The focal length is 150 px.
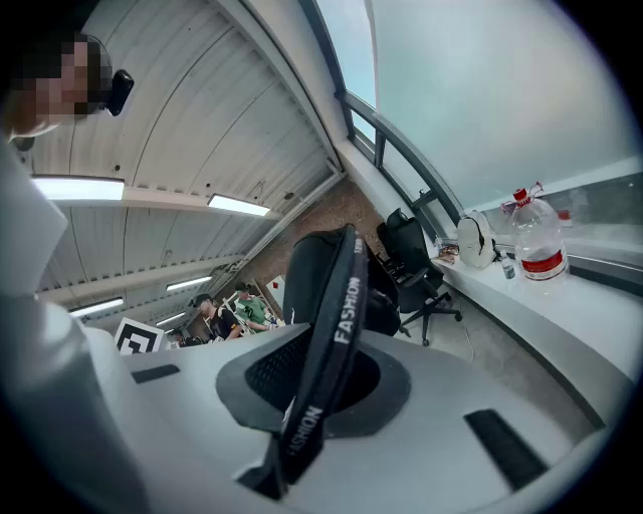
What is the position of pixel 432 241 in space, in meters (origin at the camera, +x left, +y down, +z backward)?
(-1.625, -0.146, -1.891)

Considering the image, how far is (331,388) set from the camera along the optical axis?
66 millimetres

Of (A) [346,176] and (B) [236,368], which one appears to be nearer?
(B) [236,368]

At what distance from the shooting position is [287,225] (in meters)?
3.789

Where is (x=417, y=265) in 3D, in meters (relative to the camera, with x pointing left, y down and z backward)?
(-0.975, 0.140, -1.359)

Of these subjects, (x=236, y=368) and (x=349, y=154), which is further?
(x=349, y=154)

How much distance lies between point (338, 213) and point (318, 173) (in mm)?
1002

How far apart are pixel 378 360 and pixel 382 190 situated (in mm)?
2429

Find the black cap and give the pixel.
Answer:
(312,269)

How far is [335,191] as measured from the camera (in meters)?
3.304

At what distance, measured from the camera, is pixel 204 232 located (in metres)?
2.413

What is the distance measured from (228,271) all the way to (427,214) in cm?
486.8

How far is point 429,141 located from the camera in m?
0.856

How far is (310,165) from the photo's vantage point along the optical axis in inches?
108.68

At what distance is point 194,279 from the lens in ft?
10.290

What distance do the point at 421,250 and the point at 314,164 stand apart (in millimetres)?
2572

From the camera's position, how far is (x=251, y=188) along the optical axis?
235.1cm
